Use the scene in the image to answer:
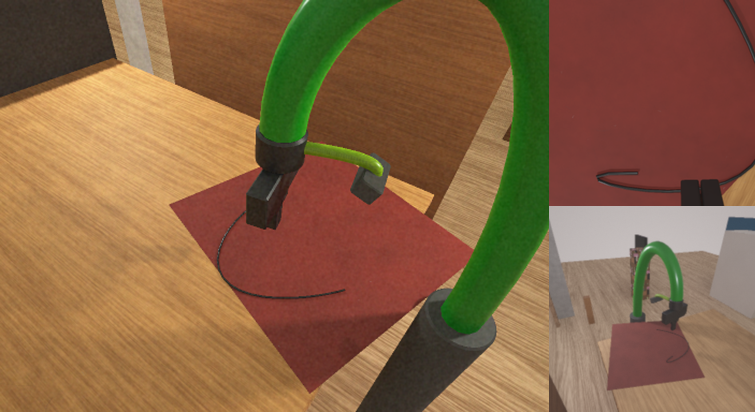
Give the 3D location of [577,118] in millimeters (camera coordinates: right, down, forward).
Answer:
(-67, 14, 214)

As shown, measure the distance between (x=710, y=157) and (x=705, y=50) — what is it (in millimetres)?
107

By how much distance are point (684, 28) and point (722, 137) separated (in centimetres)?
10.6

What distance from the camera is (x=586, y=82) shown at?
0.649ft

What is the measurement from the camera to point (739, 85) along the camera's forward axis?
182mm

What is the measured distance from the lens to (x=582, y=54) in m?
0.188

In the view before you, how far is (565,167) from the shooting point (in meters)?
0.241

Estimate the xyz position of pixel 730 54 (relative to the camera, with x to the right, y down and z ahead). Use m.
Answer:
(0.063, -0.039, 0.172)

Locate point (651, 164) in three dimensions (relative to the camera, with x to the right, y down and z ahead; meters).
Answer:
(0.000, 0.063, 0.228)

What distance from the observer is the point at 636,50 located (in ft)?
0.592

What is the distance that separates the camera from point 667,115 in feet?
0.663

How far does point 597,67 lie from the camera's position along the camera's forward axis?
0.626 ft

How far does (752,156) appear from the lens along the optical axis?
0.690 feet

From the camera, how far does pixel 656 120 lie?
20.6cm

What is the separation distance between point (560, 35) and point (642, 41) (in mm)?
63
